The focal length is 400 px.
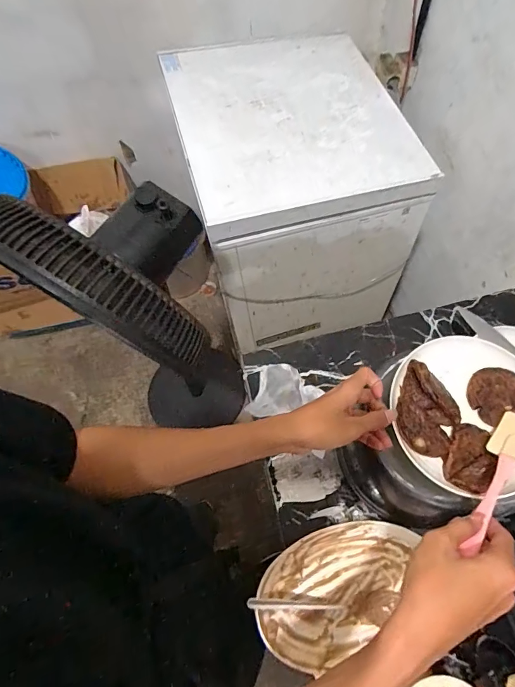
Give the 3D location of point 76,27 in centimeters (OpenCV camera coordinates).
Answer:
(-43.5, -79.0, 102.2)

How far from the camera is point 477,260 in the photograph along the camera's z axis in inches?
33.65

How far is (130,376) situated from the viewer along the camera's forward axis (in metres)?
1.491

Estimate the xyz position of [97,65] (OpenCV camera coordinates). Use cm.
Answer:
(-41.2, -74.4, 109.1)

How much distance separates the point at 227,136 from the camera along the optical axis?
2.571ft

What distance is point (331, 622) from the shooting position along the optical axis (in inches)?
20.39

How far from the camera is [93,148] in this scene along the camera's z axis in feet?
3.885

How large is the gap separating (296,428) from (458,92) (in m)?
0.841

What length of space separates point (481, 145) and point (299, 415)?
74.6cm

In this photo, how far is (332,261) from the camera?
0.881 meters

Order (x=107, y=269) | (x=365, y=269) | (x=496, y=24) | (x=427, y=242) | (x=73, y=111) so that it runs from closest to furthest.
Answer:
(x=107, y=269) → (x=496, y=24) → (x=365, y=269) → (x=427, y=242) → (x=73, y=111)

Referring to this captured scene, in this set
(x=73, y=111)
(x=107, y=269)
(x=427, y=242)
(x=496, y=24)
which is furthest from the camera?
(x=73, y=111)

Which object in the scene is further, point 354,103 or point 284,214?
point 354,103

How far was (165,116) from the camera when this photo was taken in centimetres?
121.4

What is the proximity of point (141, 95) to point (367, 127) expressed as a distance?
71.2 cm

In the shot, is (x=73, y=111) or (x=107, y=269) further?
(x=73, y=111)

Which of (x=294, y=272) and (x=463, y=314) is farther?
(x=294, y=272)

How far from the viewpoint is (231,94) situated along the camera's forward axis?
820 millimetres

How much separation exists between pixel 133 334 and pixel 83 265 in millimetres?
86

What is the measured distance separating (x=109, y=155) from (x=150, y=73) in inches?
10.28

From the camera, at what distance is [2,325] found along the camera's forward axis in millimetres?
1387

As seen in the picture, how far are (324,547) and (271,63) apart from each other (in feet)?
3.178

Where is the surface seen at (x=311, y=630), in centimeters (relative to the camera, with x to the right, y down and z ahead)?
(7.4, 35.8, 51.7)
